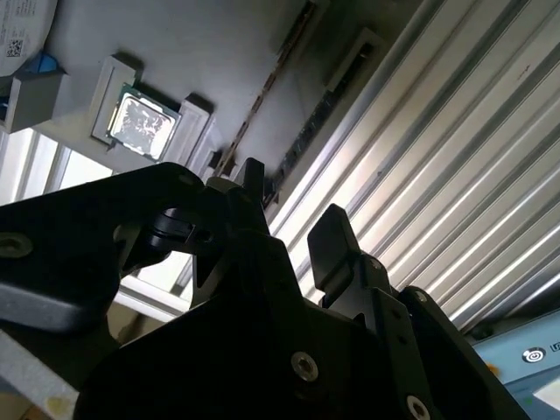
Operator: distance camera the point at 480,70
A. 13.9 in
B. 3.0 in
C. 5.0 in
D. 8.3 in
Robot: D
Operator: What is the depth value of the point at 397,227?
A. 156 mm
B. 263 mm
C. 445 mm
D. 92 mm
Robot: B
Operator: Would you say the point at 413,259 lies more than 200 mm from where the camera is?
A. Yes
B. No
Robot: A
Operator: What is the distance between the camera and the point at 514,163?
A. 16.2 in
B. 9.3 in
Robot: B
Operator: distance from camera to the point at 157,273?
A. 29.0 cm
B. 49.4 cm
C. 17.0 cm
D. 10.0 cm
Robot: A
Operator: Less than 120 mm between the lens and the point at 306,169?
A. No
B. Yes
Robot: A
